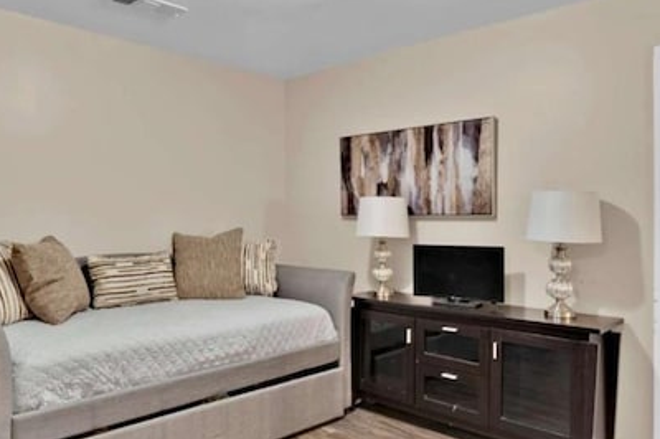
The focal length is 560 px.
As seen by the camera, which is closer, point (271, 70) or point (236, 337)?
point (236, 337)

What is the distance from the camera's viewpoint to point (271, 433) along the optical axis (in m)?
2.86

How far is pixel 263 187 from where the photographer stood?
4.28 m

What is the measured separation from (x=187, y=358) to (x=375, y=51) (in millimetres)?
2359

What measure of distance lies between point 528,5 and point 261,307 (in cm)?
212

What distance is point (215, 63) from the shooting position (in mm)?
3929

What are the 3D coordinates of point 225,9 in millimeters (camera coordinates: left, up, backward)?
(556, 1102, -2924)

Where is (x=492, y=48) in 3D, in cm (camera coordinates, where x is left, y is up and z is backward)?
(-91, 97, -329)

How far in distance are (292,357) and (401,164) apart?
145 centimetres

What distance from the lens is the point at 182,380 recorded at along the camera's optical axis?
2472 millimetres

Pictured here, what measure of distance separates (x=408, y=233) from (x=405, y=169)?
0.43 m

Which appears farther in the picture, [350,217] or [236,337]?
[350,217]

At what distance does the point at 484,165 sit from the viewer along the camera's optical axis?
3.30 metres

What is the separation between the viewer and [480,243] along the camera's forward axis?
334 cm

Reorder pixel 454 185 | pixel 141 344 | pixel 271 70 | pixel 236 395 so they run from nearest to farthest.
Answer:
1. pixel 141 344
2. pixel 236 395
3. pixel 454 185
4. pixel 271 70

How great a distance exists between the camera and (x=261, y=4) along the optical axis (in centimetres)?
287

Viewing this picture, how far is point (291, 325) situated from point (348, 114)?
66.5 inches

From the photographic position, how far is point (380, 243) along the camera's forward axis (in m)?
3.76

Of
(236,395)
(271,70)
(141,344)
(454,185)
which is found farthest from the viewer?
(271,70)

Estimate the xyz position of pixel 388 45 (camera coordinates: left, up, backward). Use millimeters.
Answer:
(-363, 1104, -3631)

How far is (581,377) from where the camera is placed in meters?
2.56

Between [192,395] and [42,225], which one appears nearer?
[192,395]

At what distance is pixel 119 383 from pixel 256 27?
82.2 inches
